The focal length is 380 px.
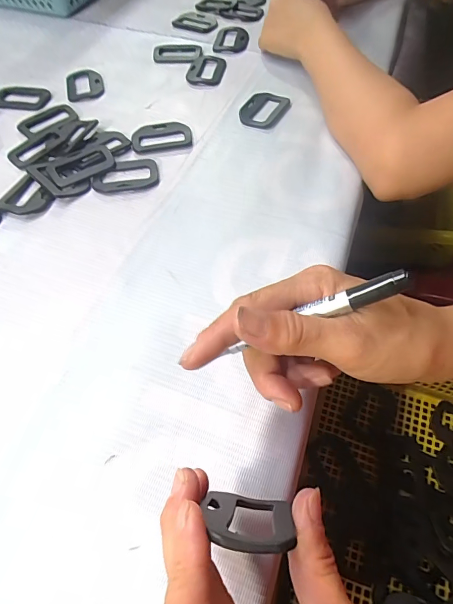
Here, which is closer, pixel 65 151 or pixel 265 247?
pixel 265 247

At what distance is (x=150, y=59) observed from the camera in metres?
0.483

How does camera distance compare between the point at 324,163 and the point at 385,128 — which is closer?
the point at 385,128

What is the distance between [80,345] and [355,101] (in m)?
0.321

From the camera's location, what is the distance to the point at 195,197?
1.129 ft

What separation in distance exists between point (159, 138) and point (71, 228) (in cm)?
13.7

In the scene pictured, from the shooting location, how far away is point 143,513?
0.206 meters

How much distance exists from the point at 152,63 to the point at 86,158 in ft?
0.647

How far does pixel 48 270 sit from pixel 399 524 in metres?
0.380

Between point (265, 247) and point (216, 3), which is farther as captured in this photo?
point (216, 3)

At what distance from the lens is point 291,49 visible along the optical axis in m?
0.440

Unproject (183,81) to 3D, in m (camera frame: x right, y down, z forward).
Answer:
(-0.051, -0.262, 0.450)

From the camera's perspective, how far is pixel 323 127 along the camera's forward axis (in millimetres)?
392

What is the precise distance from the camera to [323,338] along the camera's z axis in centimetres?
16.9

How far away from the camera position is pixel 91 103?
0.429m

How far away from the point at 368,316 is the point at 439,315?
4.1 centimetres

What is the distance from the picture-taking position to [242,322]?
0.533ft

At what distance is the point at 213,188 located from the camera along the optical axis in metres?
0.351

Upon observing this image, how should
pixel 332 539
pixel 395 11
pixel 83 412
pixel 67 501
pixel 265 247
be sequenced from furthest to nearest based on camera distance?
1. pixel 395 11
2. pixel 332 539
3. pixel 265 247
4. pixel 83 412
5. pixel 67 501

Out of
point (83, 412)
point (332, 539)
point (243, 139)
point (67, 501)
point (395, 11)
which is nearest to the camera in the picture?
point (67, 501)

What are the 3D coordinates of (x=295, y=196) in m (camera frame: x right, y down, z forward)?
(0.062, -0.094, 0.338)

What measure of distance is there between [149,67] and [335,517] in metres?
0.546

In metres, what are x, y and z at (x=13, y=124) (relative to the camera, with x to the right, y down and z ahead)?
(-0.229, -0.191, 0.407)
